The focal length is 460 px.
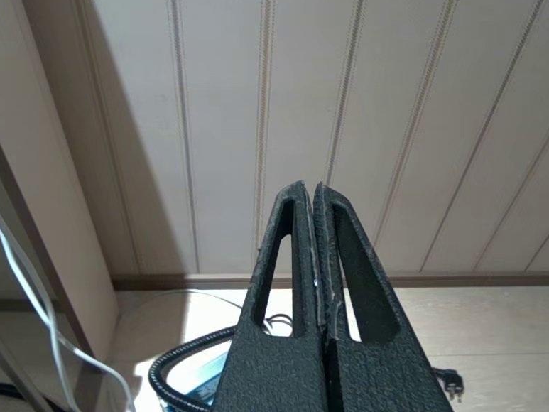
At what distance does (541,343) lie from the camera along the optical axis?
880 millimetres

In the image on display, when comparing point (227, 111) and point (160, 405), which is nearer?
point (227, 111)

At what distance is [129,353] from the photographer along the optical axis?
2.858ft

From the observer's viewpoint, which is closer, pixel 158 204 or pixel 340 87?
pixel 340 87

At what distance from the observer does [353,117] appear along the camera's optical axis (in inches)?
26.71

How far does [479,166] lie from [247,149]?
37.1cm

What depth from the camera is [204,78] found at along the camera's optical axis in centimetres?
64.8

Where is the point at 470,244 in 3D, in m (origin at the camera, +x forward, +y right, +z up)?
(0.864, 0.370, -0.072)

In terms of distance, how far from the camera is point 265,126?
699mm

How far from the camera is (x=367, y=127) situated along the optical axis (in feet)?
2.262

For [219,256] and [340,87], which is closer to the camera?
[340,87]

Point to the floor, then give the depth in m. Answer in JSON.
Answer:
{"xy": [134, 346], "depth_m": 0.879}

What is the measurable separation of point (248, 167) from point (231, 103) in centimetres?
12.3

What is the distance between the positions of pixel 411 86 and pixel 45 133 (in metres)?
0.509

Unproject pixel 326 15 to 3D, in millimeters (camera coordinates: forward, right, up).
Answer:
(577, 65, 239)

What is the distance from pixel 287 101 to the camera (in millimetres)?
668

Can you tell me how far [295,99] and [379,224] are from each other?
11.78 inches

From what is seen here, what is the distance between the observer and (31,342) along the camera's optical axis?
89.1 cm
